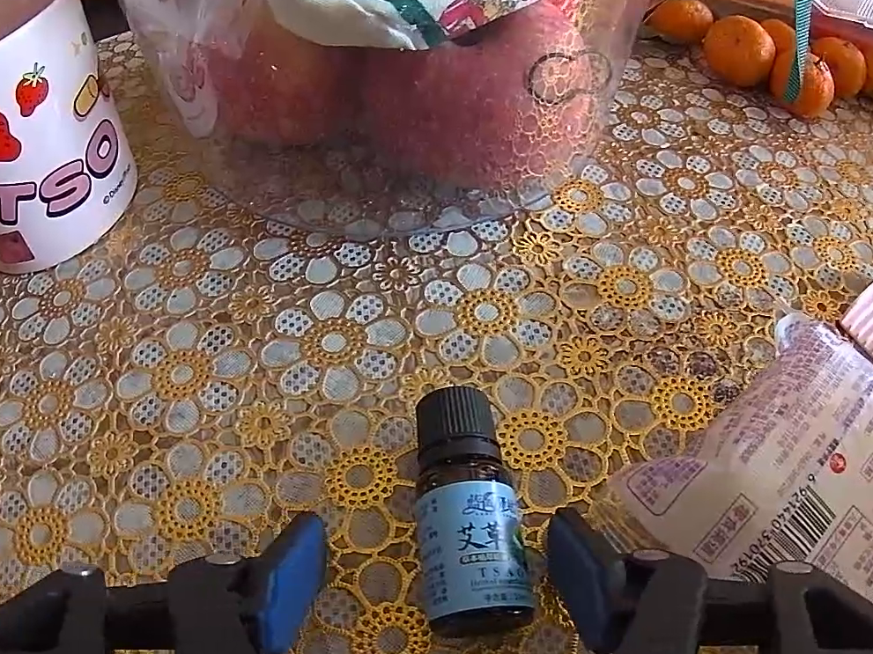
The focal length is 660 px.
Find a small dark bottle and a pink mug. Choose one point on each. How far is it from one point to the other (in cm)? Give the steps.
Small dark bottle: pixel (465, 507), depth ≈ 15.0 cm
Pink mug: pixel (4, 113), depth ≈ 16.8 cm
Difference in the image plane ≈ 18.5 cm
Depth difference = 16.8 - 15.0 = 1.8 cm
Straight-line distance = √(difference in the image plane² + depth difference²) = √(18.5² + 1.8²) = 18.6 cm
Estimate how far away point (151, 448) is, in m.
0.18
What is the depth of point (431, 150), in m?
0.21
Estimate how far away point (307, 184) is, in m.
0.22
